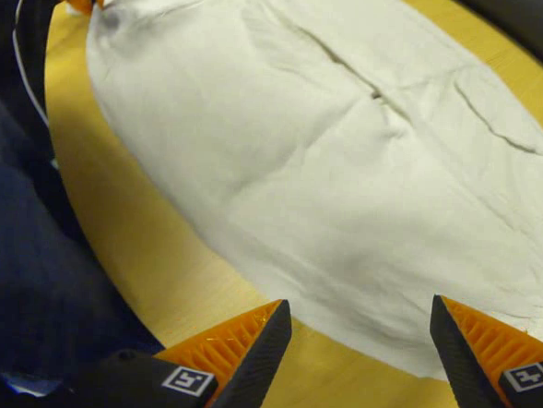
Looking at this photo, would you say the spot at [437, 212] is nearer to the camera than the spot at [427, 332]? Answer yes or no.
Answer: No.
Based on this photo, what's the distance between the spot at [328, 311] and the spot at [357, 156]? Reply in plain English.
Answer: In the real scene, the spot at [328, 311] and the spot at [357, 156] are separated by 0.134 meters, point to point.
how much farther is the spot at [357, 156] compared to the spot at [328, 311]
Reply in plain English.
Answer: The spot at [357, 156] sits deeper in the scene than the spot at [328, 311], by 0.031 meters.
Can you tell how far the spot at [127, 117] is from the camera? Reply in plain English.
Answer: The distance from the camera to the spot at [127, 117] is 0.239 meters.
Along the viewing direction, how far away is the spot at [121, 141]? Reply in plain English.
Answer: The depth of the spot at [121, 141] is 0.233 meters.
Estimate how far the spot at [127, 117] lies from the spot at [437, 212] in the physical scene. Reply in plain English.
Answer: The distance of the spot at [437, 212] from the spot at [127, 117] is about 0.284 meters.
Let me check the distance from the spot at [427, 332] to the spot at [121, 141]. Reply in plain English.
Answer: The direct distance between the spot at [427, 332] and the spot at [121, 141] works out to 0.299 meters.
